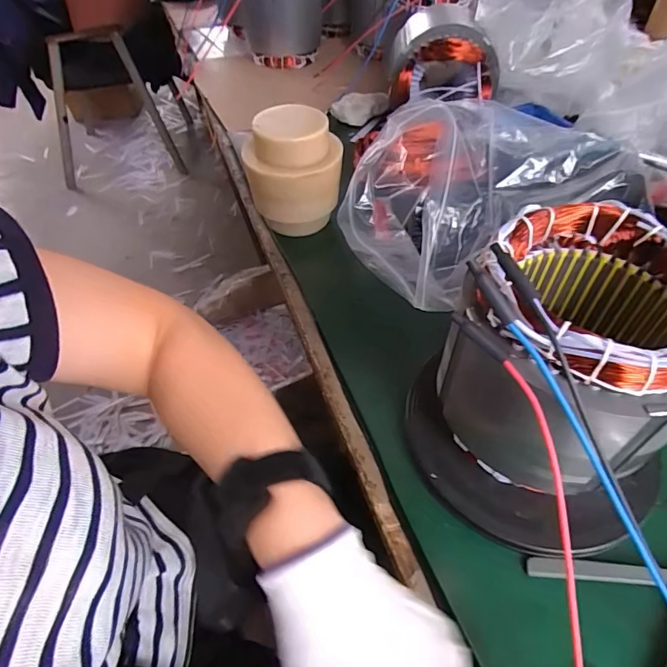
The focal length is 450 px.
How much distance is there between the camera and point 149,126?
2415 millimetres

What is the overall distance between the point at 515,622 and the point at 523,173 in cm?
41.0

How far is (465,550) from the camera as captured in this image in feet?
1.073

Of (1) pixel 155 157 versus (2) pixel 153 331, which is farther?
(1) pixel 155 157

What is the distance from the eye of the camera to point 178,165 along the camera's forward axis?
2201 millimetres

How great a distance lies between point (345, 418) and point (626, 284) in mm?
240

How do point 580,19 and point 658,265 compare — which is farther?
point 580,19

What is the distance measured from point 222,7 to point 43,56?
1241mm

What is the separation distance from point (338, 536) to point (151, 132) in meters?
2.627

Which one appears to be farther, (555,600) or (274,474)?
(555,600)

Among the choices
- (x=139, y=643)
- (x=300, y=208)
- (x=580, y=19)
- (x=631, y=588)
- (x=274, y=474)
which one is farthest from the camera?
(x=580, y=19)

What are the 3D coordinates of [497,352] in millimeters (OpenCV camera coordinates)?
(90, 10, 247)

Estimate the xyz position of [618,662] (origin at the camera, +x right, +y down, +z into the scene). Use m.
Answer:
(0.175, 0.202, 0.277)

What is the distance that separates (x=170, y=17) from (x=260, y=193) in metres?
1.027

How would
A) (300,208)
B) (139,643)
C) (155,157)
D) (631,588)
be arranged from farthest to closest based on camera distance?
(155,157) → (300,208) → (139,643) → (631,588)

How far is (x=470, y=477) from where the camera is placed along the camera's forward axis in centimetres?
35.2

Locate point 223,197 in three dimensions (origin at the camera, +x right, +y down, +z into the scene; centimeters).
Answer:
(-49.1, -60.7, 201.7)

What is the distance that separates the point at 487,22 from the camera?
0.630 metres

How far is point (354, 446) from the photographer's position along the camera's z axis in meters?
0.390

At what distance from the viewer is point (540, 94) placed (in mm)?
694

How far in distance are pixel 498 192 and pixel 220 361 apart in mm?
343

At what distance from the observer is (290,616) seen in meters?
0.206

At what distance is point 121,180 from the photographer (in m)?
2.198
